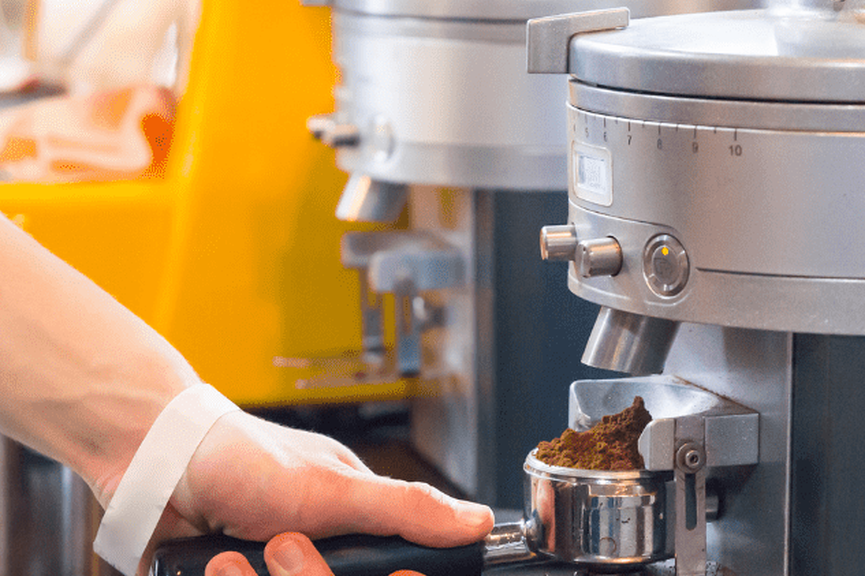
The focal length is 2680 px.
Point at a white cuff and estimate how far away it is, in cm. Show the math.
Pixel: (156, 475)
Edges: (107, 561), (207, 385)
Span in the image = sqrt((207 - 107)^2 + (561 - 385)^2) = 202 px
Actual span: about 8.9 cm
Distance from the camera = focal length * actual span / span in the image = 2680 * 8.9 / 202 = 118.1 cm
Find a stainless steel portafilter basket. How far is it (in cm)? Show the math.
Pixel: (597, 516)
Edges: (526, 502), (667, 527)
Span in the image = sqrt((667 - 526)^2 + (527 - 502)^2) = 143 px
Actual span: about 6.0 cm
Distance from the camera = focal length * actual span / span in the image = 2680 * 6.0 / 143 = 112.4 cm
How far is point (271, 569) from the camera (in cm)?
109.5
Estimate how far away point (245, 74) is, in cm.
171.0
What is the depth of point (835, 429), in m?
1.09
